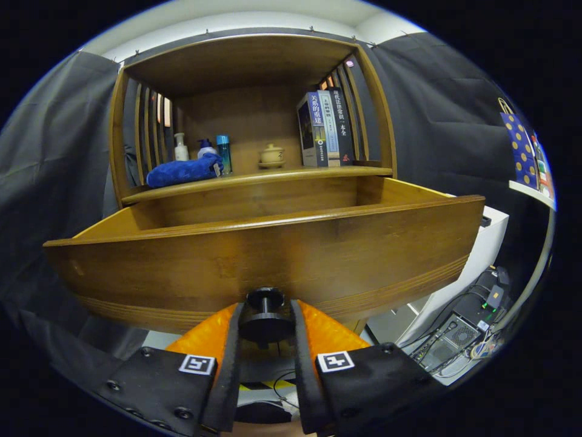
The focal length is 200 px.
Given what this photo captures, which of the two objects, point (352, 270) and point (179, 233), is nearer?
point (179, 233)

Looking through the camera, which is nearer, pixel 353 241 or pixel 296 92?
pixel 353 241

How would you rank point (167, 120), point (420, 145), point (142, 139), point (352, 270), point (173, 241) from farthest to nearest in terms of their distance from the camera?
point (420, 145) → point (167, 120) → point (142, 139) → point (352, 270) → point (173, 241)

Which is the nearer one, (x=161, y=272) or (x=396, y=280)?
(x=161, y=272)

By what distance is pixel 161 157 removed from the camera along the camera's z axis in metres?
0.46

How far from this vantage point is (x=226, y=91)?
551mm

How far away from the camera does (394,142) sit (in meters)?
0.33

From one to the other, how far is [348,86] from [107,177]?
1.19 m

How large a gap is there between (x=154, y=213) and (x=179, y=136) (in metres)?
0.34

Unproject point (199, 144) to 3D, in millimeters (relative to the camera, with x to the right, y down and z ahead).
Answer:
(-303, -295, 586)

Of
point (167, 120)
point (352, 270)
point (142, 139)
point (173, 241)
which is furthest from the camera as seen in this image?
point (167, 120)

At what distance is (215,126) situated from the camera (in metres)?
0.58

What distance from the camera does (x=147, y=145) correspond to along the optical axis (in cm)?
37.6

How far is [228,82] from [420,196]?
678 millimetres

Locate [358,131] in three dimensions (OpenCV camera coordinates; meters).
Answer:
(0.187, -0.266, 0.464)

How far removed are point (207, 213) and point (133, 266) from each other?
1.019 feet

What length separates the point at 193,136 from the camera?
1.881 ft

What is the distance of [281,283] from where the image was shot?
0.15 m

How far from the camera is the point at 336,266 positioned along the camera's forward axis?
0.15 m

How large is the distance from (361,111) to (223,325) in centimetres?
53.3

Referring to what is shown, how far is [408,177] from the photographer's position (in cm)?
111.4

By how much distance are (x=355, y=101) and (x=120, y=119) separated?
1.787 ft

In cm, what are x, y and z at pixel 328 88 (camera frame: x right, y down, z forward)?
(12.1, -41.7, 43.4)
